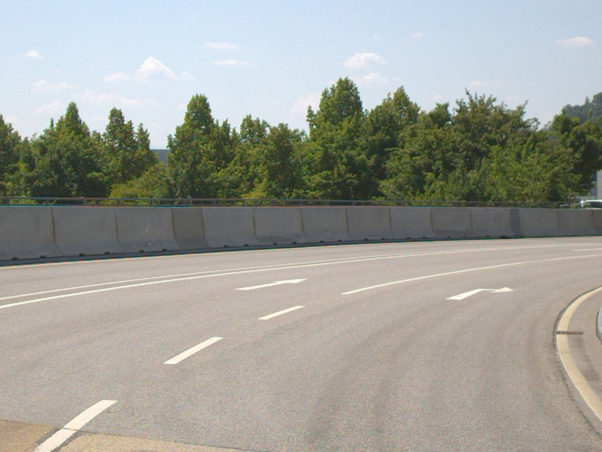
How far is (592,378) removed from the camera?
51.9 feet

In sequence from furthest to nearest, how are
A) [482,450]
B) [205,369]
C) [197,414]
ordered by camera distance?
1. [205,369]
2. [197,414]
3. [482,450]

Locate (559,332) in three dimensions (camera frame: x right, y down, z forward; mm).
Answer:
(3232, 1324, 21421)

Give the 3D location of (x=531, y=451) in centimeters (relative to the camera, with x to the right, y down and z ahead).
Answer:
(149, 145, 1107)

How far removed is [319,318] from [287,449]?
1191 centimetres

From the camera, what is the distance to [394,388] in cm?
1465

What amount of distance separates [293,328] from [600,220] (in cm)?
5438

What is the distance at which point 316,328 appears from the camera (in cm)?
2085

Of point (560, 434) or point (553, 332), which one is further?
point (553, 332)

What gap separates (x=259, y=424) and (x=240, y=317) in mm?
10497

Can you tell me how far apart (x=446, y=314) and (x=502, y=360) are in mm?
6962

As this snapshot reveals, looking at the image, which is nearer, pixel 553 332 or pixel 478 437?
pixel 478 437

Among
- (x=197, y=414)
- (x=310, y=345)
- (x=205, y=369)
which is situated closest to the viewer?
(x=197, y=414)

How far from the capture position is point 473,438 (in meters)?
11.7

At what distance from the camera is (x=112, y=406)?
12708 mm

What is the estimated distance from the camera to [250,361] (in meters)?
16.6

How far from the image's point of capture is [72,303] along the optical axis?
23.5 metres

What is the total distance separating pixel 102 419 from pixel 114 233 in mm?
27998

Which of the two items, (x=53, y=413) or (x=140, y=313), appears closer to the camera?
(x=53, y=413)

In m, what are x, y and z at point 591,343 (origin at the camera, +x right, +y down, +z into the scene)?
(3.34, 1.34, 19.71)

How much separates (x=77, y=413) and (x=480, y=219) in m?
53.1

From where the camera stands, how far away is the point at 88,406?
1268cm

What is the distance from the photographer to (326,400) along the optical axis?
13.7 meters
